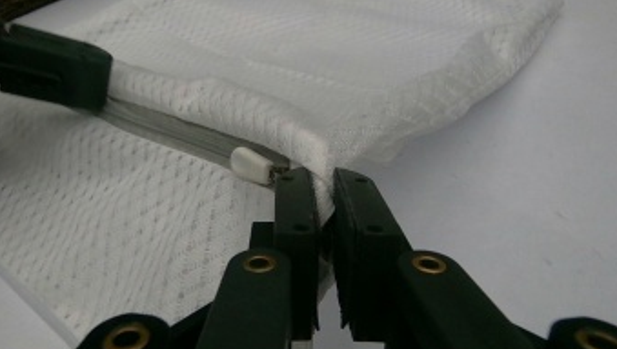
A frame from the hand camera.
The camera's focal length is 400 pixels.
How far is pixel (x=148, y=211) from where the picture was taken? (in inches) It's roughly 5.7 inches from the lens.
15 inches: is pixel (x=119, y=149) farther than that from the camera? No.
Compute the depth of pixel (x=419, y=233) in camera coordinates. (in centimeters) Estimated at 16.9 centimeters.
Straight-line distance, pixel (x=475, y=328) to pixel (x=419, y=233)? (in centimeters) roughly 11.6 centimeters
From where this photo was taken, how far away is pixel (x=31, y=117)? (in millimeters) Roughly 197 millimeters from the viewpoint.
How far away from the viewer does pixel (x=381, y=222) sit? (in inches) Pixel (x=381, y=222) sits about 3.1 inches away.
